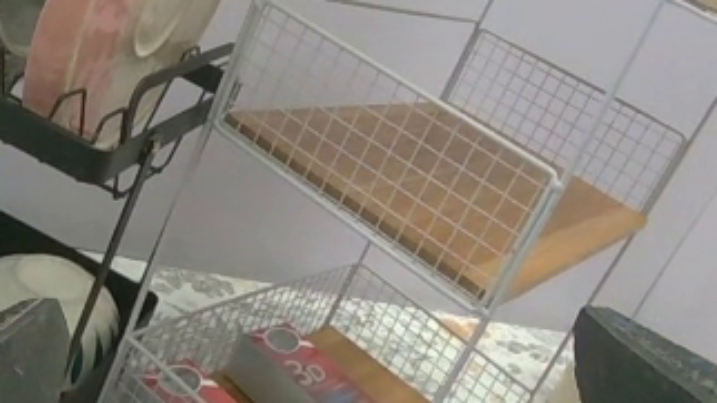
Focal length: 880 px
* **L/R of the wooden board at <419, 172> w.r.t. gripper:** right
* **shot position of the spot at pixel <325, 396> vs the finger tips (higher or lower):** lower
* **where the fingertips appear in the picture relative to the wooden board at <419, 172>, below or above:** below
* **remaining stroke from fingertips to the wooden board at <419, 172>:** 276 mm
